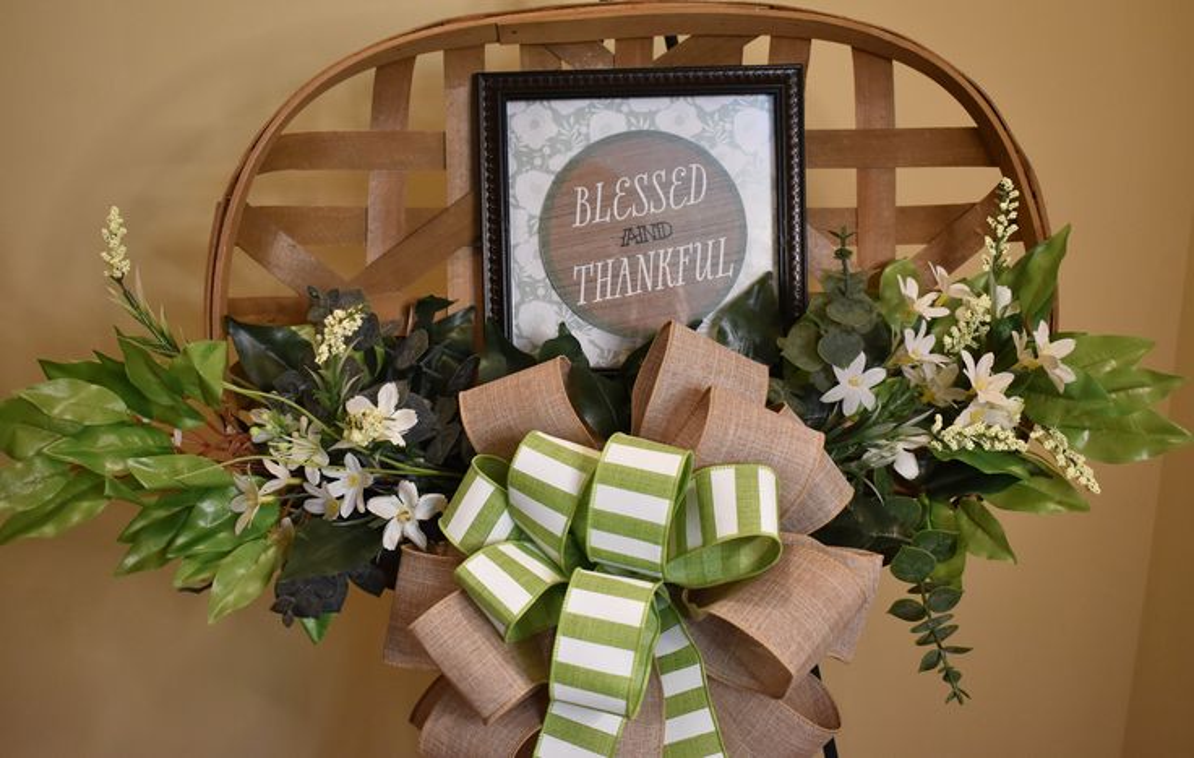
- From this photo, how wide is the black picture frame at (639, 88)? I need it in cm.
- 21.4 centimetres
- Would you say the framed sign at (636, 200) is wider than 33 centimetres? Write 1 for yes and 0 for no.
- 0
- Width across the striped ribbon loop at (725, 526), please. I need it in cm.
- 6.3 centimetres
